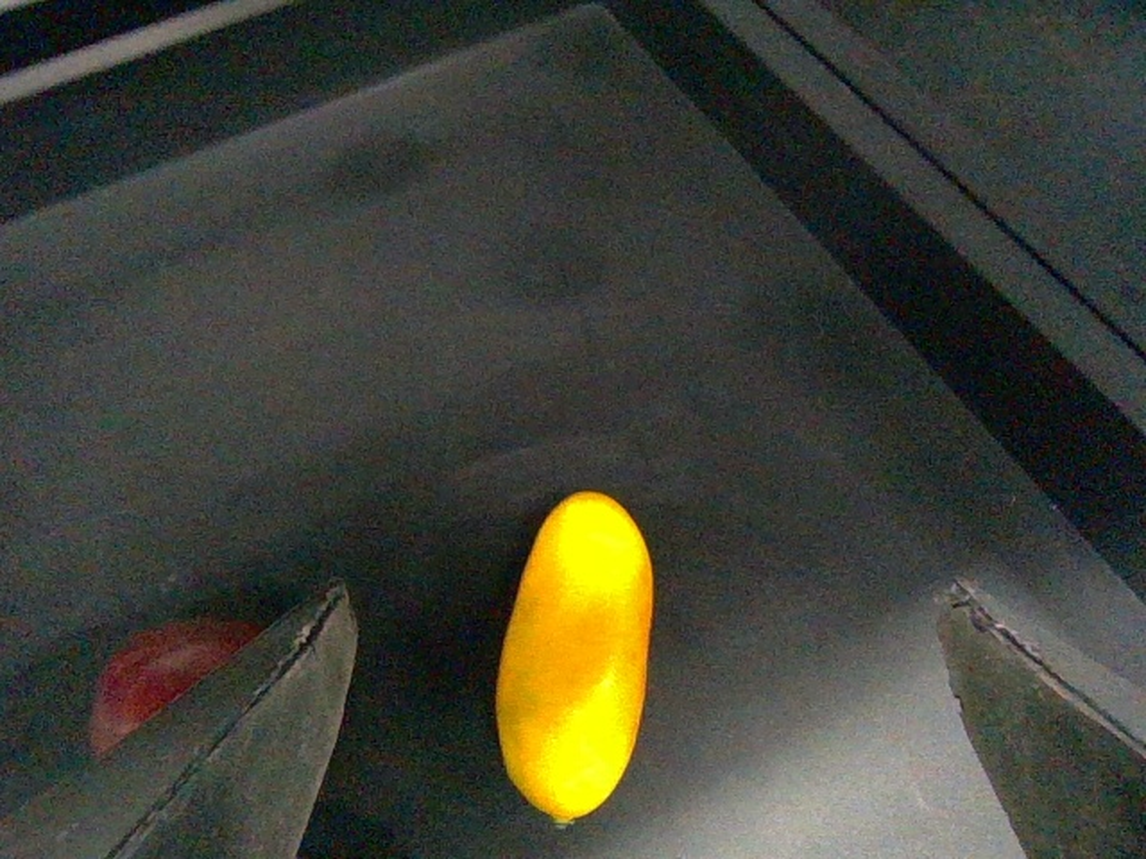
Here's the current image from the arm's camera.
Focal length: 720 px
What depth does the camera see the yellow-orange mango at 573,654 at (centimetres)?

25.6 cm.

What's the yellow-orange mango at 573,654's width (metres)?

0.056 m.

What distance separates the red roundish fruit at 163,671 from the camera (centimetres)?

26.1 cm.

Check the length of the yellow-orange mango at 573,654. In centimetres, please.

12.3 cm.

